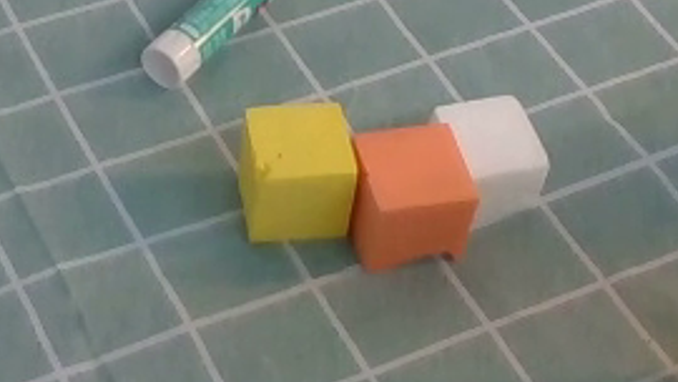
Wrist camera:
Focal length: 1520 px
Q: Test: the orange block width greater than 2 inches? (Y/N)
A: N.
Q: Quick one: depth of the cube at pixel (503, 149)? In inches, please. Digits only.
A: 21.0
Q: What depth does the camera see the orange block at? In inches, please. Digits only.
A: 20.0
